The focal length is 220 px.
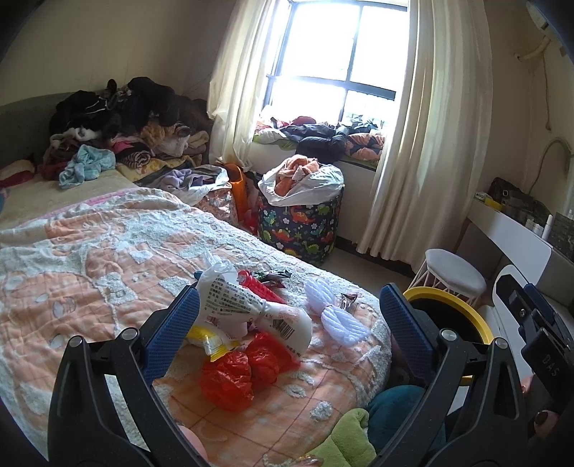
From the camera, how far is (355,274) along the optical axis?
1391mm

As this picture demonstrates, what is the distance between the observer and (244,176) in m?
1.758

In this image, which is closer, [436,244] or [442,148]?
[442,148]

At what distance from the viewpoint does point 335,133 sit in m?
1.489

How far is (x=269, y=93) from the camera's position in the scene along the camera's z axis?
2.258 metres

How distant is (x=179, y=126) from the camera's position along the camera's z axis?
1435mm

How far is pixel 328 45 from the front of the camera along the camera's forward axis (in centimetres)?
182.3

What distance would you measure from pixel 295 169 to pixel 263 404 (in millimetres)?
1202

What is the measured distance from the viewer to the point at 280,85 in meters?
2.228

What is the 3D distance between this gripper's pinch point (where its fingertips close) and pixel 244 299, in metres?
0.126

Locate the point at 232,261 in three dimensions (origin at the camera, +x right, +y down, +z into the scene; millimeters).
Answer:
(-107, 64, 427)

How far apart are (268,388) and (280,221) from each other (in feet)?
3.701

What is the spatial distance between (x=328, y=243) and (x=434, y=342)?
135.6 centimetres

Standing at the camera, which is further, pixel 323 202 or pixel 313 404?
pixel 323 202

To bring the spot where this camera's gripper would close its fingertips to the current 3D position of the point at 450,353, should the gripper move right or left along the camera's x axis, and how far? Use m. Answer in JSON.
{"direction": "right", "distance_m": 0.055}

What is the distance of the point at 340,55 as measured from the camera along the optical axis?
180.6 centimetres

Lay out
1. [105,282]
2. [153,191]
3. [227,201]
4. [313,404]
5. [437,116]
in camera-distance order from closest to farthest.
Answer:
[313,404], [105,282], [153,191], [437,116], [227,201]

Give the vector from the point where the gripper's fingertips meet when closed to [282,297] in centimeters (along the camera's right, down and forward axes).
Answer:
(-0.8, 8.7, 24.8)

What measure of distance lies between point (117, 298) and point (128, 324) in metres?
0.062

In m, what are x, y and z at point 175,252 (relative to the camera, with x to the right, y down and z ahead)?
(-0.232, 0.049, 0.418)

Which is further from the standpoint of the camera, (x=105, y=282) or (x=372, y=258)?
(x=372, y=258)

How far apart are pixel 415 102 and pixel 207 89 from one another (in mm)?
1830

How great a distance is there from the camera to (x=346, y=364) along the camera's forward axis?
0.865ft

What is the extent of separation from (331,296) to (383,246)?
3.891 ft

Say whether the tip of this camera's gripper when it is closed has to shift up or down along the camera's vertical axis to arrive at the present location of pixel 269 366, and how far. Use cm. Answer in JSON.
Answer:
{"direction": "down", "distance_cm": 11.6}

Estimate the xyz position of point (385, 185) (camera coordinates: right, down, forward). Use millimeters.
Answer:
(600, -266, 1237)

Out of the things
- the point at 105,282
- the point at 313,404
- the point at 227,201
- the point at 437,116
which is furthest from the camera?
the point at 227,201
